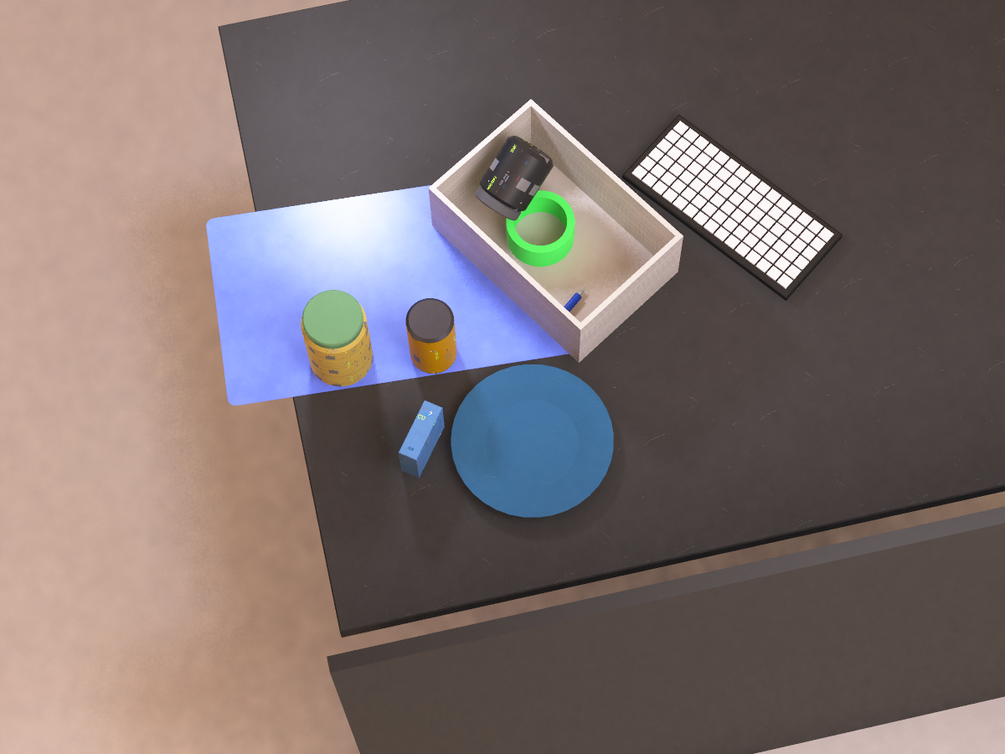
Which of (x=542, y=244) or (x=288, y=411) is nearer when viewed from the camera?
(x=542, y=244)

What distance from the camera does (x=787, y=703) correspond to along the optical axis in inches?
129.73

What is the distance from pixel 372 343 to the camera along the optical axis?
3032 mm

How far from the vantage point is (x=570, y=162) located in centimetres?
306.6

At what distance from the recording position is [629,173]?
3109mm

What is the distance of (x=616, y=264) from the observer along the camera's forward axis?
3.07m

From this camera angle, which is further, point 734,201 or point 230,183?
point 230,183

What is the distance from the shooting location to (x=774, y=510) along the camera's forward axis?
2.93 m

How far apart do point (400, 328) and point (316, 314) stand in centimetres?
18.7

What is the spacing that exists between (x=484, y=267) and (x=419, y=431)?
284 mm

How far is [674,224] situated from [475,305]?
0.31 m

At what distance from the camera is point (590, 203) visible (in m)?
3.10

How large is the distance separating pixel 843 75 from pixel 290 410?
1.24 meters

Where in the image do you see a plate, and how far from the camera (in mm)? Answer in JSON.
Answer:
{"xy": [532, 441], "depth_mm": 2971}

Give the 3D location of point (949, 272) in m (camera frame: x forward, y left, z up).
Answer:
(3.060, -0.638, 0.149)

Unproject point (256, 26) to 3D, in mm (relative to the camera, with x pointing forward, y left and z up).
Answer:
(3223, 369, 527)

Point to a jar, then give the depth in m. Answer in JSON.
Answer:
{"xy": [337, 338], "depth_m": 2.874}

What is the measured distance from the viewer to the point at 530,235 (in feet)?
10.13

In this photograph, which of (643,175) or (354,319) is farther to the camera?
(643,175)
